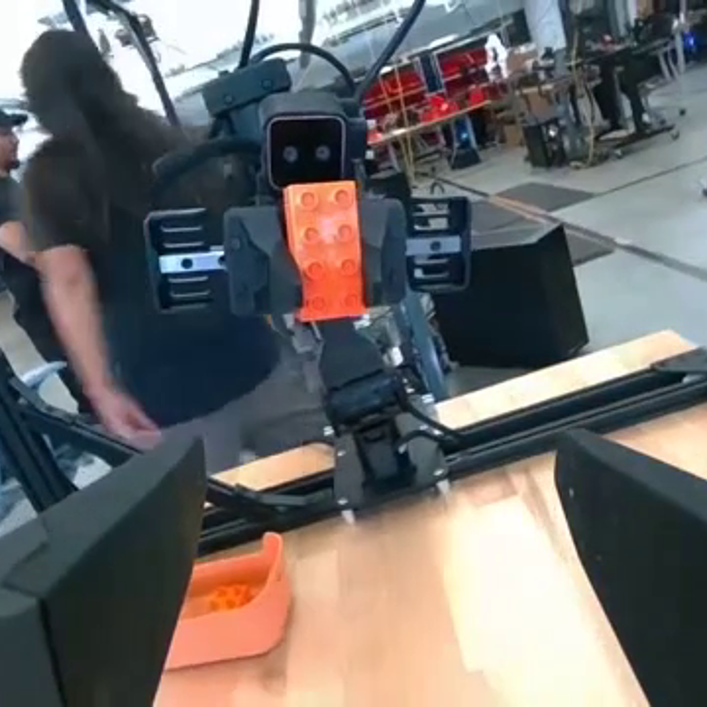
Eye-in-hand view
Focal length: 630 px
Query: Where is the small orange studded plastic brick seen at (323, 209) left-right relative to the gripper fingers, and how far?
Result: left 1.5 centimeters
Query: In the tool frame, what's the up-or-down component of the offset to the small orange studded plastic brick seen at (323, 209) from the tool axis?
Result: up 0.9 centimeters
